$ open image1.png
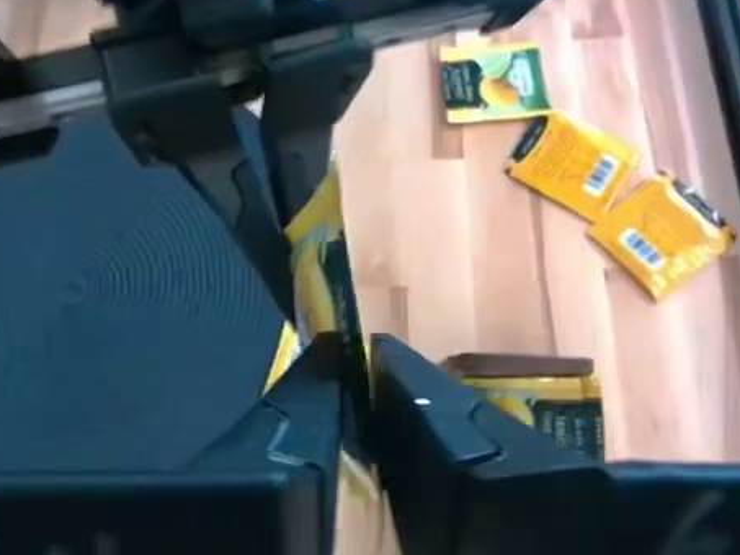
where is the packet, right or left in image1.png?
right
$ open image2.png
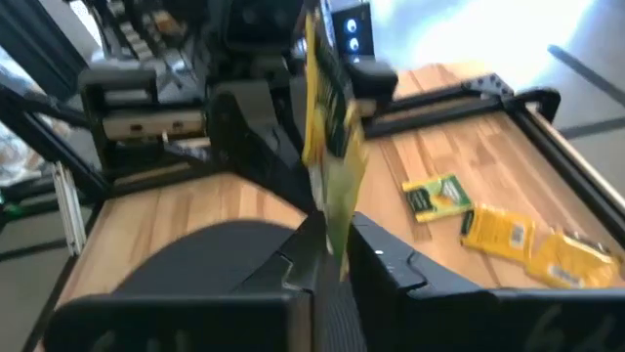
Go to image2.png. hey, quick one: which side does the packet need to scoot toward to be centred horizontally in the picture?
left
